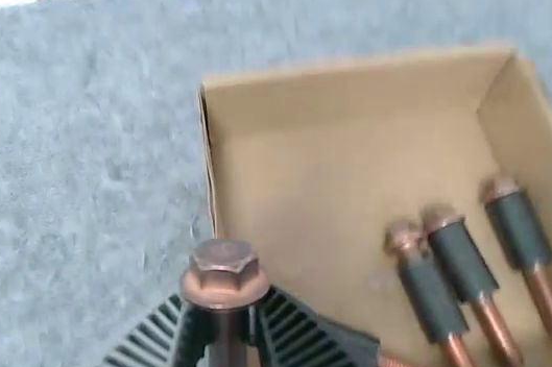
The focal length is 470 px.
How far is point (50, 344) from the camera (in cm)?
20.8
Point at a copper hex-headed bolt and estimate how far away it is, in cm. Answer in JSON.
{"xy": [436, 308], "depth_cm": 19.8}
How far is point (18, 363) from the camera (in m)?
0.204
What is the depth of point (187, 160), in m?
0.246
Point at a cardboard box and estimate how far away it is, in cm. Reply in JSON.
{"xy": [322, 152], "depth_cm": 24.4}
